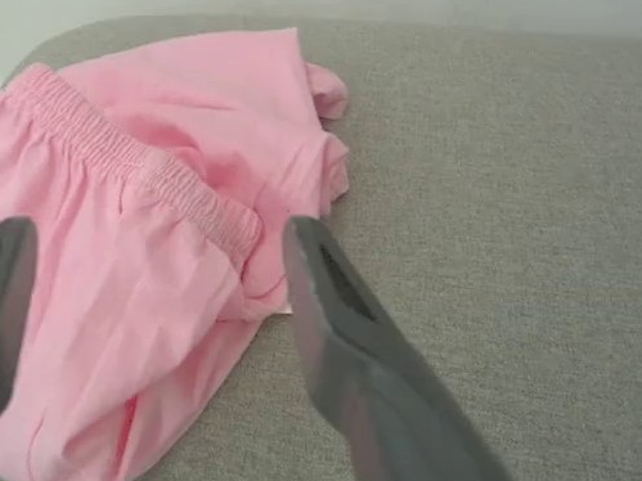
What depth would a depth sensor at the camera report for the gathered waistband @ x=135, y=169?

21 centimeters

From the camera's point of view, is the spot at pixel x=416, y=67 or the spot at pixel x=503, y=264 farther away?

the spot at pixel x=416, y=67

So which is further, the spot at pixel x=501, y=143 or the spot at pixel x=255, y=356?

the spot at pixel x=501, y=143

What is the direct line distance between the spot at pixel x=416, y=67 and the gathered waistband @ x=135, y=169?

22 centimeters

How much extra depth does the spot at pixel x=502, y=36 have over the spot at pixel x=457, y=89?

6 centimeters

